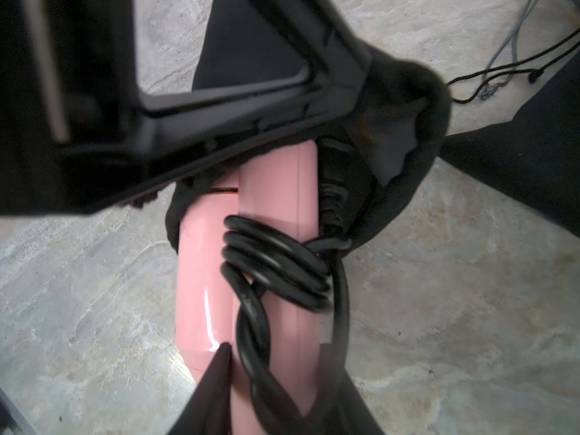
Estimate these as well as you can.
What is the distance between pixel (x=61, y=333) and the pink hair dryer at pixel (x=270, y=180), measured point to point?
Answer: 327 millimetres
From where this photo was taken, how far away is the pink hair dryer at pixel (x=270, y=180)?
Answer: 86 millimetres
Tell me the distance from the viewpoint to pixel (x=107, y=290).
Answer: 266 millimetres
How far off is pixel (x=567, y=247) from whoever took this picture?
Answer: 230 millimetres
